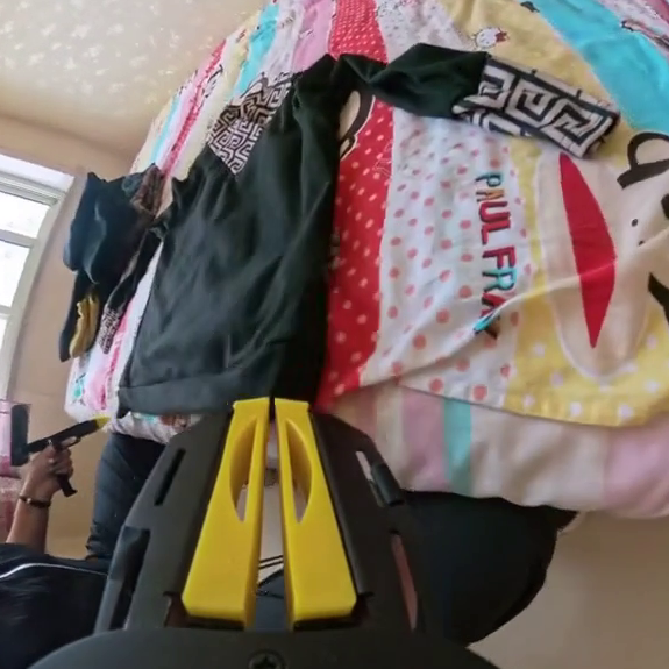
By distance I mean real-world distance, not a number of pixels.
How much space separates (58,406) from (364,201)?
171.0 centimetres

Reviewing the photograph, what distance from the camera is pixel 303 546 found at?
0.202ft

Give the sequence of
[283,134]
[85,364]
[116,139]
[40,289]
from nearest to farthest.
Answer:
1. [283,134]
2. [85,364]
3. [40,289]
4. [116,139]

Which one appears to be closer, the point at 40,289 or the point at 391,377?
the point at 391,377

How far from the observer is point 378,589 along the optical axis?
54mm

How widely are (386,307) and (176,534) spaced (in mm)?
206

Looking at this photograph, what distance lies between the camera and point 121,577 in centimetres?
4.5

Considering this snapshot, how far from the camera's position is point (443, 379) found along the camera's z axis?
0.651ft

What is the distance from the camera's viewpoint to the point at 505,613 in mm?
169

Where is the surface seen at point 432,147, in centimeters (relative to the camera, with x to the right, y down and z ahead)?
(9.3, -17.1, 27.8)

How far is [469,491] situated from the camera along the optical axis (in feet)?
0.636

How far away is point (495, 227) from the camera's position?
0.702 ft

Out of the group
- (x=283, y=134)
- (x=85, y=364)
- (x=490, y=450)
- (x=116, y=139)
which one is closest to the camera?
(x=490, y=450)

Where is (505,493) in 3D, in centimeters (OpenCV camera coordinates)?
(11.4, 9.2, 18.0)

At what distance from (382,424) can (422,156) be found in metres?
0.235

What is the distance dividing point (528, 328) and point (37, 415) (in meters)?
1.843

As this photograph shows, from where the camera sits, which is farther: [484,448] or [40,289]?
[40,289]

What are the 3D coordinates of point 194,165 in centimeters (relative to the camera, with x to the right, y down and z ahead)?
(-27.6, -38.1, 63.4)

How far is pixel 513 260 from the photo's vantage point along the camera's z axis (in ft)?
0.651

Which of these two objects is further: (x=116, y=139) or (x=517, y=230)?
(x=116, y=139)

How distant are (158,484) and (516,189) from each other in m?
0.275

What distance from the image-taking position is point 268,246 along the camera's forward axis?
0.377 m

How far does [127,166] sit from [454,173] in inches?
85.78
